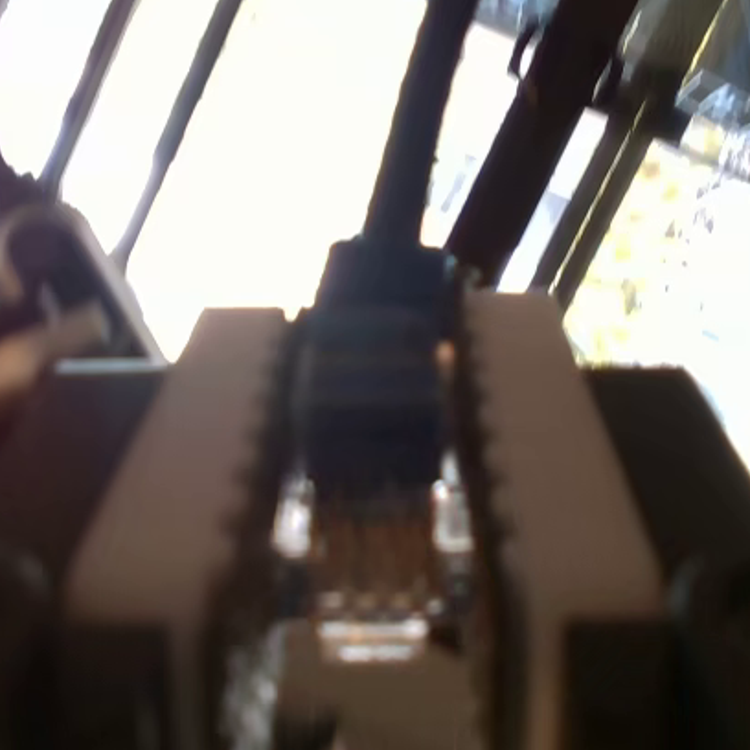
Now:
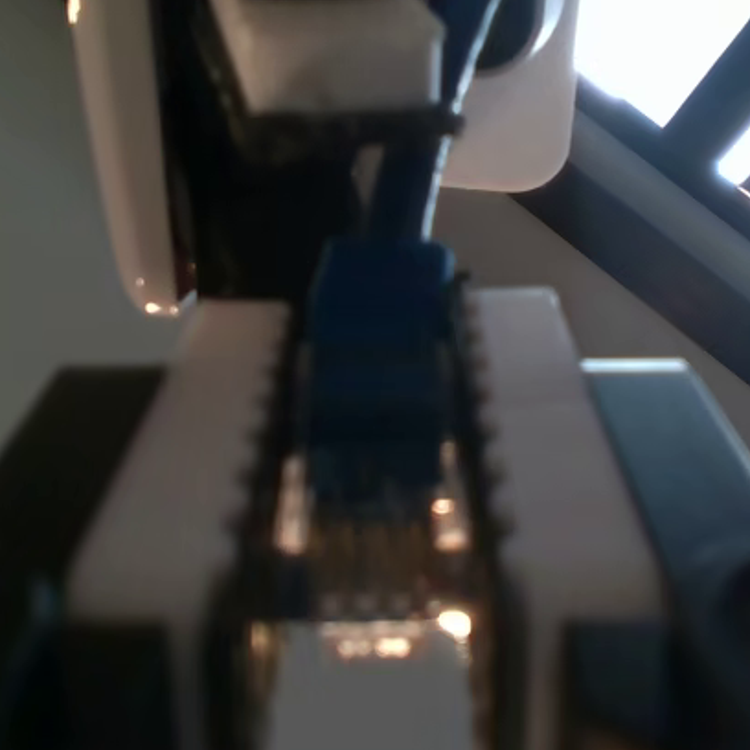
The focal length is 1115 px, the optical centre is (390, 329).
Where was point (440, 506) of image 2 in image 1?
moved
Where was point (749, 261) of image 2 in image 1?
hidden
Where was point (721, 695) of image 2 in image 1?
on the gripper
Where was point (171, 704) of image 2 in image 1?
on the gripper
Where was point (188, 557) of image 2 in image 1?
on the gripper
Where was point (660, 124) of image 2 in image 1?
hidden
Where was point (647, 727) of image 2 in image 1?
on the gripper
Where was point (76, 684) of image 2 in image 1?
on the gripper
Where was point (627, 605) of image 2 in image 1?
on the gripper
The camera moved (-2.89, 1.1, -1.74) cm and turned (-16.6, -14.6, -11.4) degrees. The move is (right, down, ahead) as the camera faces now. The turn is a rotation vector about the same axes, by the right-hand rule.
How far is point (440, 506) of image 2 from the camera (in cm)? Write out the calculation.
In image 1: it moved, so can't triangulate
Depth by eye ≈ 9.5 cm
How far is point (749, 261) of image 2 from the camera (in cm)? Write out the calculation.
In image 1: hidden, so can't triangulate
Depth by eye ≈ 230.2 cm
